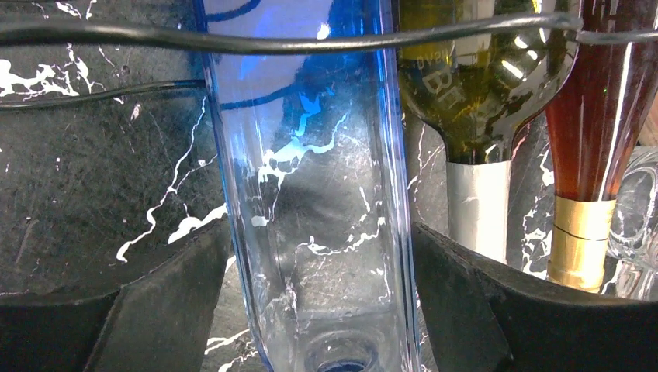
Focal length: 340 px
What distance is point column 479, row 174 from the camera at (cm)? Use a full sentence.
From the lens, point column 479, row 174 is about 15 centimeters away.

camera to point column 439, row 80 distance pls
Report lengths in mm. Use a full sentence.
Point column 439, row 80 appears at a camera distance of 139 millimeters.

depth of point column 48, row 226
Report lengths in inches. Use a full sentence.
Point column 48, row 226 has a depth from the camera of 6 inches.

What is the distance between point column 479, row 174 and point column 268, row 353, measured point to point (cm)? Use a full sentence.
The vector from point column 479, row 174 to point column 268, row 353 has a length of 14 centimeters.

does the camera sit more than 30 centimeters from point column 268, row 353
No

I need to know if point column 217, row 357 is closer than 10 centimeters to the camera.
No

